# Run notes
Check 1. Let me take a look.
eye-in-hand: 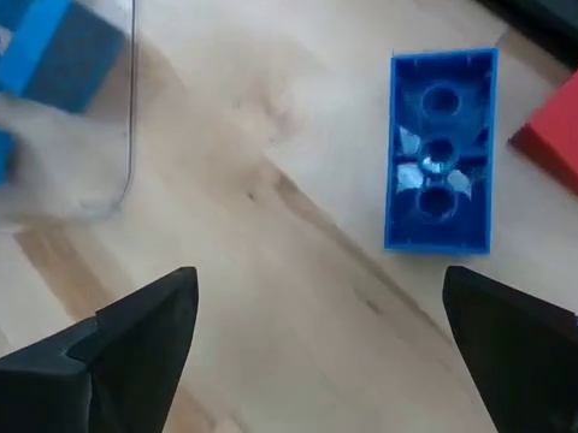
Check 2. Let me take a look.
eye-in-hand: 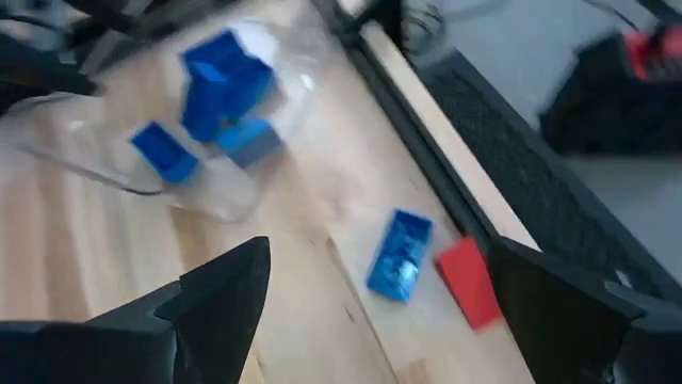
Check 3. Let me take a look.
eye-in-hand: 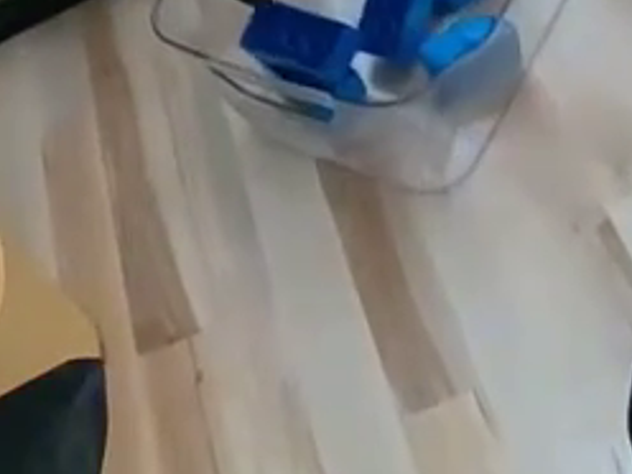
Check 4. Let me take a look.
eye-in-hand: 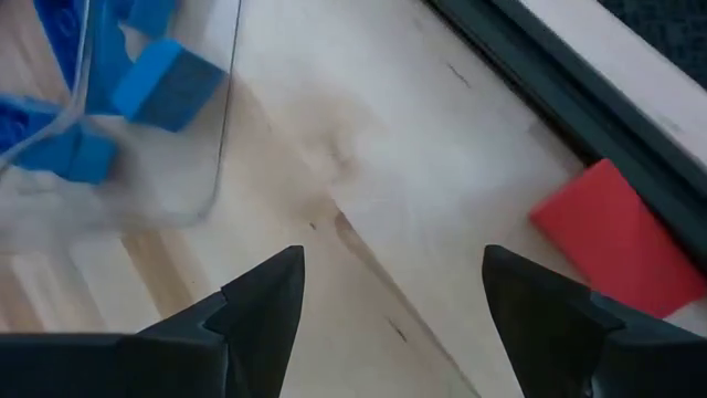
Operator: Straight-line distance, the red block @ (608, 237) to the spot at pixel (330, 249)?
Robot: Around 11.7 cm
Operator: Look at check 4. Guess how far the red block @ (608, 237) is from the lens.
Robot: Around 12.6 cm
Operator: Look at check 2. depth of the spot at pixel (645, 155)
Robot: Around 106.7 cm
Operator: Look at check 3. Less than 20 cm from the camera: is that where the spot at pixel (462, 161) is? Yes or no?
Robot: No
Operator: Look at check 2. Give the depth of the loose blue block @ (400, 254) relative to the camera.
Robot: Around 25.8 cm
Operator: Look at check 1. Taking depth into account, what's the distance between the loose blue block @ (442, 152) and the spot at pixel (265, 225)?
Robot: Around 7.6 cm
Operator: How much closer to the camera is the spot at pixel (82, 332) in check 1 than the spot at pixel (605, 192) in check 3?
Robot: 34.9 cm
